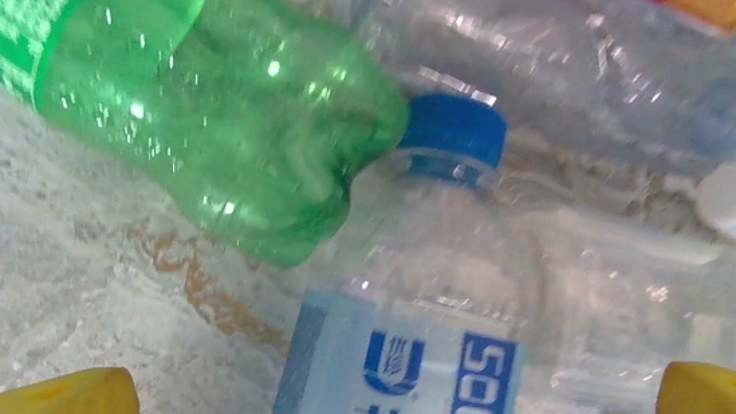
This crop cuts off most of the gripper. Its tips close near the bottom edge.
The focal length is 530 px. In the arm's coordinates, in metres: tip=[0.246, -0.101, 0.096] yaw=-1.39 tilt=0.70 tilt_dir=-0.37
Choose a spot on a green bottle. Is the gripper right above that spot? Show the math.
Green bottle: at (102, 3)
Spot straight below the gripper: (335, 363)
Error right in the picture: about -0.053 m
Error up in the picture: about 0.074 m
Picture right, in the arm's axes = (cos(yaw), sin(yaw)) = (cos(-1.39), sin(-1.39)) = (0.180, -0.984)
Picture up, in the arm's axes = (-sin(yaw), cos(yaw)) = (0.984, 0.180)
Move = error right * picture right + error up * picture up = -0.053 * (0.180, -0.984) + 0.074 * (0.984, 0.180) = (0.063, 0.065) m
Goal = tip + move = (0.246, -0.101) + (0.063, 0.065) = (0.309, -0.036) m
Distance to move = sqrt(0.063^2 + 0.065^2) = 0.091 m
Lined up (within 0.02 m)? 0.091 >= 0.02, so no
